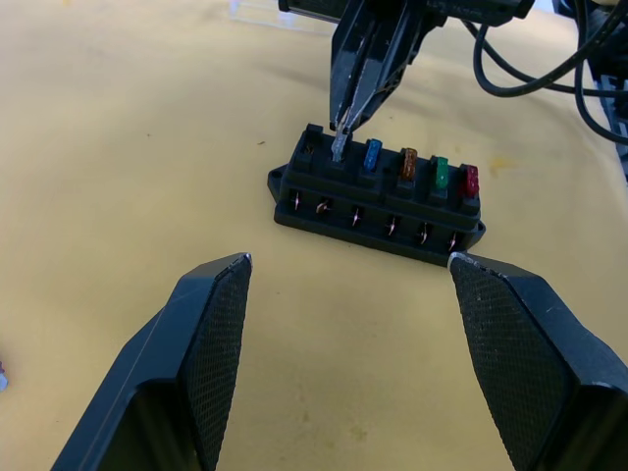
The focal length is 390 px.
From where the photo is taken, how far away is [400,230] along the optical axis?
18.7cm

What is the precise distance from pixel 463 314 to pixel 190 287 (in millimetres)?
66

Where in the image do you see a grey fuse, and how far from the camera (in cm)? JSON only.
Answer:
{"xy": [340, 146], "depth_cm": 17.5}

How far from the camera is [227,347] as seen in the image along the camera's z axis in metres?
0.08

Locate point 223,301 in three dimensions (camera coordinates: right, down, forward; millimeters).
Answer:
(-18, 13, 76)

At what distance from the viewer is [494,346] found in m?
0.08

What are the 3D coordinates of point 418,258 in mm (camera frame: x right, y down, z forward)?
(51, 11, 189)

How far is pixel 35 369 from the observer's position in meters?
0.14

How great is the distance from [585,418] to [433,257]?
0.434 feet

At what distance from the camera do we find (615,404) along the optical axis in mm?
54

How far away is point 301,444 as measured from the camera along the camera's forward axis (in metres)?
0.13

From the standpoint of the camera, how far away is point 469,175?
0.615 feet

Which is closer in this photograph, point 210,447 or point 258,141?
point 210,447

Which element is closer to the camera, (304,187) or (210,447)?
(210,447)

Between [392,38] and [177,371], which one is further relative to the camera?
[392,38]

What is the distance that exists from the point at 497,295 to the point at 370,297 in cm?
9.8

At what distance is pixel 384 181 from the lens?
182 mm
